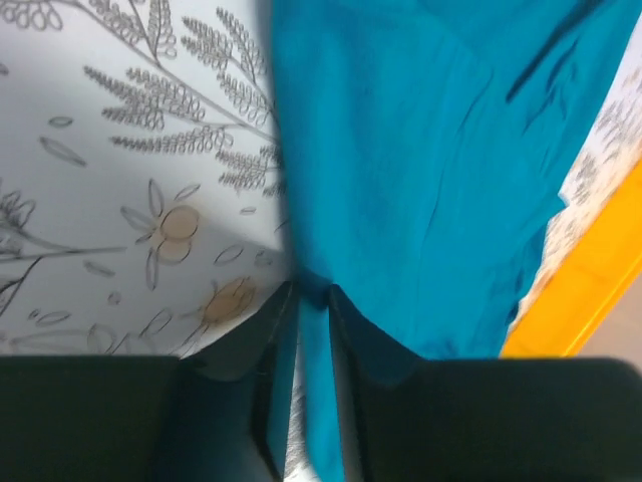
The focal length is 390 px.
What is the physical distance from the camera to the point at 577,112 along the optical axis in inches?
9.27

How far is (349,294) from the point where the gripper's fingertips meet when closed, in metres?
0.024

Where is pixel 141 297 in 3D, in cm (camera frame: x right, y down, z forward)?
(-4.8, 1.5, 10.9)

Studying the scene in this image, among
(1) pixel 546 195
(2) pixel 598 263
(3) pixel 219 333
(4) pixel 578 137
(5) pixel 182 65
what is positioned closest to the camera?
(5) pixel 182 65

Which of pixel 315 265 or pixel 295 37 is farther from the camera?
pixel 315 265

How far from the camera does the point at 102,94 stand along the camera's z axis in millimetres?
78

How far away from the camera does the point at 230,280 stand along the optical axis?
0.128 meters

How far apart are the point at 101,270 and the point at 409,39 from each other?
0.112 metres

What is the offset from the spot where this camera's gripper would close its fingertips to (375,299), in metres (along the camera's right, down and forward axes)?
(0.030, 0.007, 0.032)

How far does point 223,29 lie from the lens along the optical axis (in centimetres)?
8.7

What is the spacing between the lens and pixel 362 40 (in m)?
0.111

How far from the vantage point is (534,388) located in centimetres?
3.1

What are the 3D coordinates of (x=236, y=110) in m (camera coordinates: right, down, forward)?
(-0.019, -0.034, 0.099)

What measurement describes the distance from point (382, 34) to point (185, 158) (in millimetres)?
69

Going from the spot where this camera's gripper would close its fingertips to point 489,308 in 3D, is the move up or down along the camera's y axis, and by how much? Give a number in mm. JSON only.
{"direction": "down", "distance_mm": 32}

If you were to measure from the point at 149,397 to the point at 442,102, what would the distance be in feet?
0.491

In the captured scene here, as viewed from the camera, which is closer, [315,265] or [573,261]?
[315,265]

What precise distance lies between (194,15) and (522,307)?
50.3 cm

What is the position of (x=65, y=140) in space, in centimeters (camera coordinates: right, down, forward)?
(-5.0, -2.1, 7.8)

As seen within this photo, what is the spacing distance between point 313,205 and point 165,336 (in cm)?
6.2

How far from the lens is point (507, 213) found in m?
0.244

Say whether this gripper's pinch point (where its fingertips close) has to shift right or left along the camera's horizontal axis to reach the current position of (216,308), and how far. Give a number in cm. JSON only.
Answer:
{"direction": "left", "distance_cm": 3.1}

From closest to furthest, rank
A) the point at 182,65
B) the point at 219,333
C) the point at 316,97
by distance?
1. the point at 182,65
2. the point at 316,97
3. the point at 219,333

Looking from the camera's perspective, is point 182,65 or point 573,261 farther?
point 573,261

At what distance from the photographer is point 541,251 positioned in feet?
1.053

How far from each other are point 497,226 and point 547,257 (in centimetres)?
22.9

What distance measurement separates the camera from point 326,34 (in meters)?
0.103
